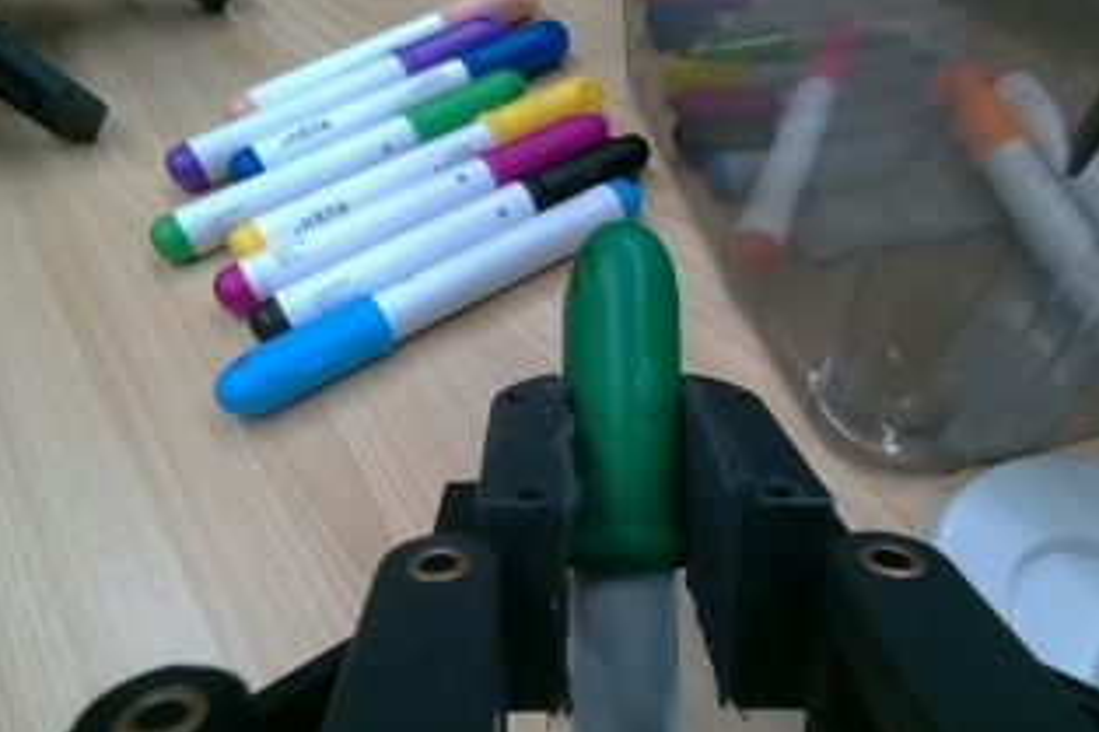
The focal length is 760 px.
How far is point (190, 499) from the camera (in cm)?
19.0
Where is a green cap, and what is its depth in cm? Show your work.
Location: (624, 366)
Edge pixels: (572, 397), (677, 395)
Span in pixels = sqrt((677 - 572)^2 + (397 - 395)^2) = 105 px
True span ≈ 1.4 cm
Distance = focal length * true span / span in pixels = 760 * 1.4 / 105 = 10.1 cm
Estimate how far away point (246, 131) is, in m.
0.255
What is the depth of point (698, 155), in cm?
22.5
